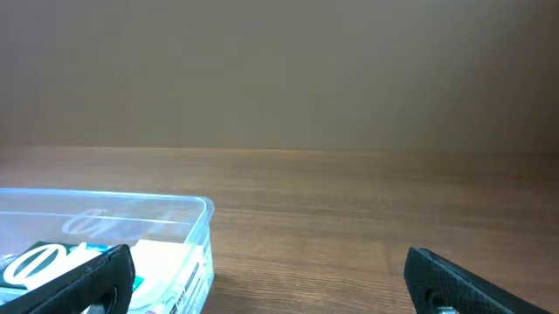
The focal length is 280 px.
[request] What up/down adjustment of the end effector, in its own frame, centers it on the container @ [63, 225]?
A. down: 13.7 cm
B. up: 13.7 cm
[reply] A.
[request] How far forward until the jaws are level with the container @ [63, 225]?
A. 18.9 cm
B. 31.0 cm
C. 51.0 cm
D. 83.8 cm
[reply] A.
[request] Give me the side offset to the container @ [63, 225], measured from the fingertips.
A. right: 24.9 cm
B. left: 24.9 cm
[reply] B.
